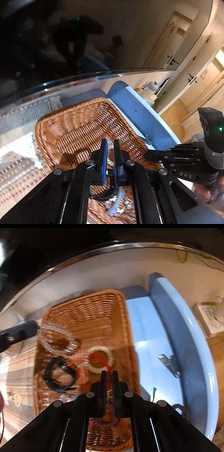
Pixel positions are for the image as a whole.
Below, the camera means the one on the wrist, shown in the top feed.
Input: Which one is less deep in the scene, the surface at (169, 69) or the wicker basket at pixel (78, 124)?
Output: the wicker basket at pixel (78, 124)
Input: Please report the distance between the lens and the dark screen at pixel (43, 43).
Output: roughly 0.050 meters
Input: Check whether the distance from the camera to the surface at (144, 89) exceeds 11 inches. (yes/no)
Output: yes
